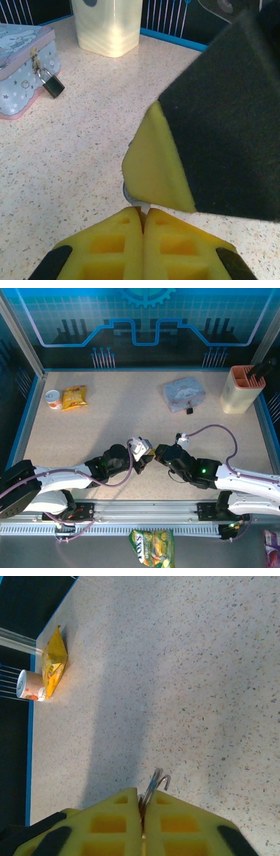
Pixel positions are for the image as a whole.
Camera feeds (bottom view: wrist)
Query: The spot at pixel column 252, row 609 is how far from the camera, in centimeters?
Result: 22.6 centimeters
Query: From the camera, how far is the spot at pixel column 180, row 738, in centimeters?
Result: 26.9 centimeters
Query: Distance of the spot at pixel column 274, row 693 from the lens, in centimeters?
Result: 20.0 centimeters
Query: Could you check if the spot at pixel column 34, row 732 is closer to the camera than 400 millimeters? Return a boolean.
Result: false
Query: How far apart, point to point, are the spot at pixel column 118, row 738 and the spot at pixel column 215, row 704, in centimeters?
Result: 16.7 centimeters
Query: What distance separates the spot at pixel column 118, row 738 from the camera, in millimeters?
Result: 356 millimeters
